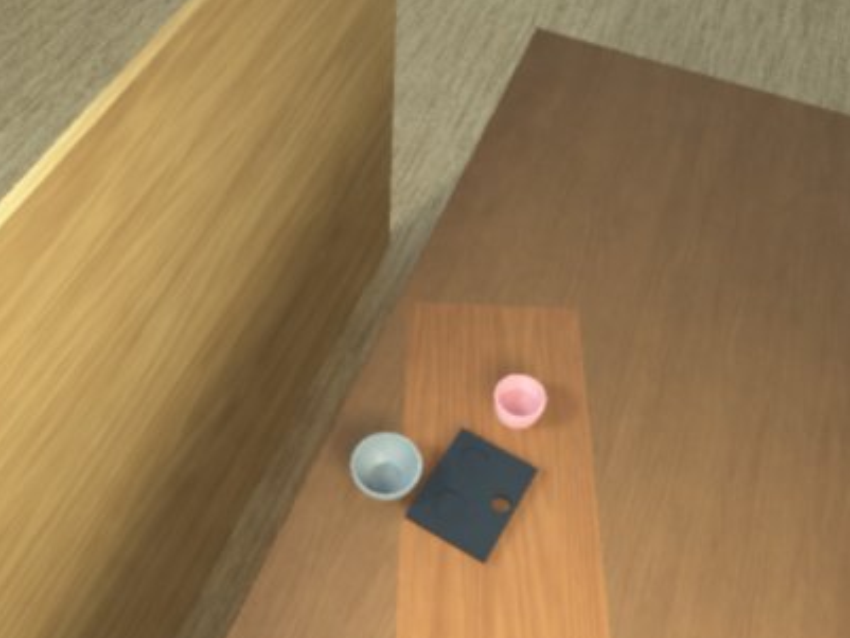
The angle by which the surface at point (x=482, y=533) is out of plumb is 89°.
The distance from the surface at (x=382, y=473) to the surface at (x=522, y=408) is 0.216 m.
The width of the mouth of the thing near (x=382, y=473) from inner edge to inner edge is 0.083 m.
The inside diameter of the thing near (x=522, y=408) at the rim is 0.064 m.
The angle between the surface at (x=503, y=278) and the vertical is 90°.
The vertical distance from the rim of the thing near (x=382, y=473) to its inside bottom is 0.039 m.
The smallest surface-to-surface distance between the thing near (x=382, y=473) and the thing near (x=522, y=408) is 0.130 m.
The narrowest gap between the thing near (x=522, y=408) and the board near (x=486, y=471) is 0.038 m.
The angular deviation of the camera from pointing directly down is 36°.
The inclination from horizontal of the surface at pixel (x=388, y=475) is 2°.
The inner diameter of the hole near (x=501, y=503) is 0.024 m.
